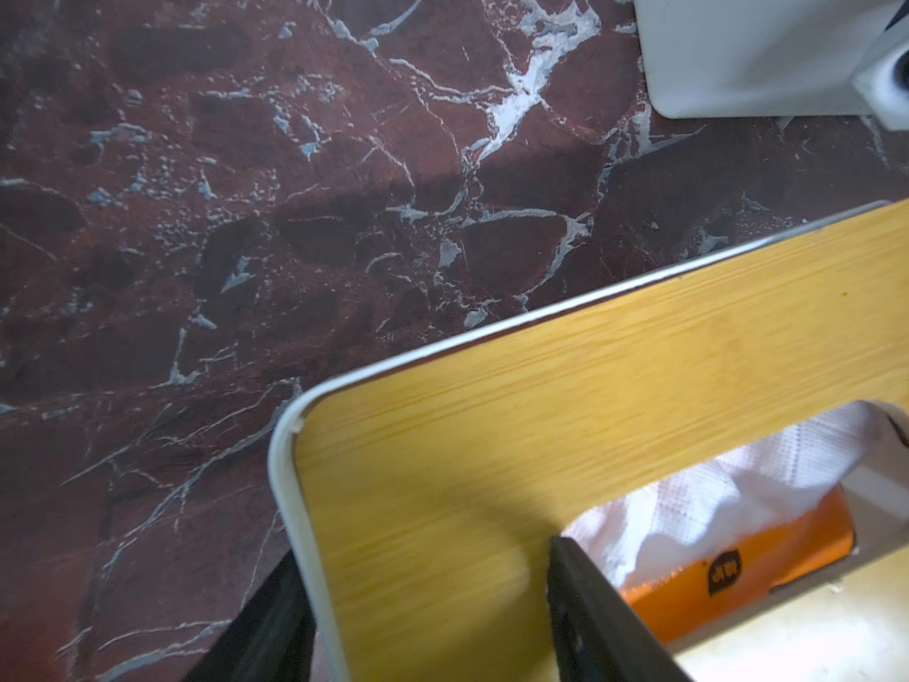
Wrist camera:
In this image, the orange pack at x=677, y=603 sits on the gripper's right.
